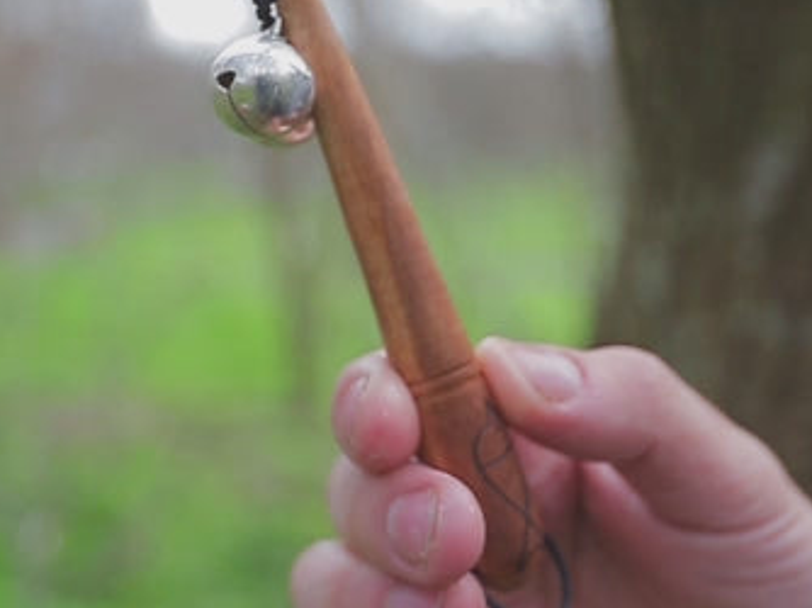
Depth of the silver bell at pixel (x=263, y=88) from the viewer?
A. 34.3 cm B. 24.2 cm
A
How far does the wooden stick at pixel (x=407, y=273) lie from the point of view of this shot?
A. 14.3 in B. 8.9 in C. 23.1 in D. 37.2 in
A
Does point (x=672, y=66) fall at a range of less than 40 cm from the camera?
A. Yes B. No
B
